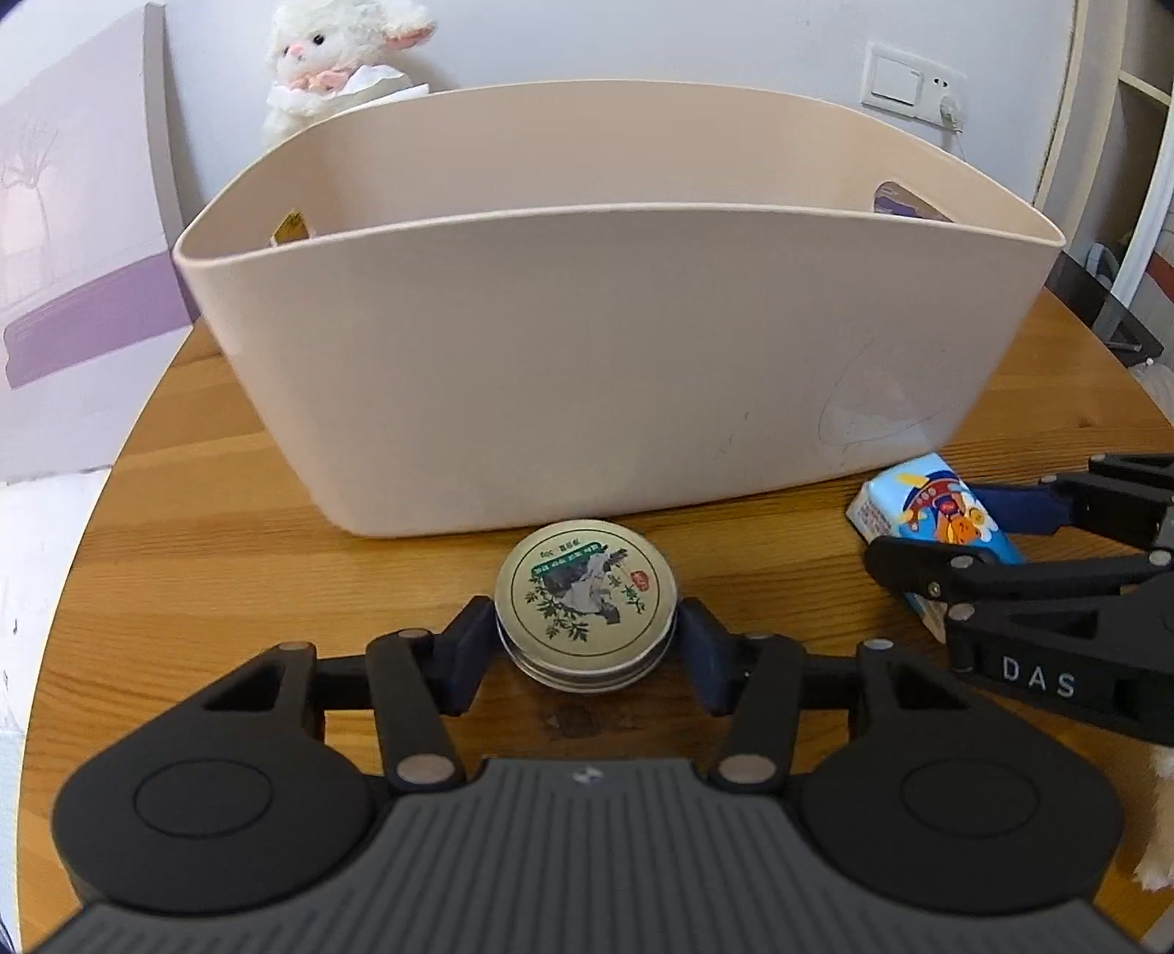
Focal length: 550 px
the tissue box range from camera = 17.0cm
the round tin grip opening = 4.8cm
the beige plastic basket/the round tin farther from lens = the round tin
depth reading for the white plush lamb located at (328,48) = 30.5cm
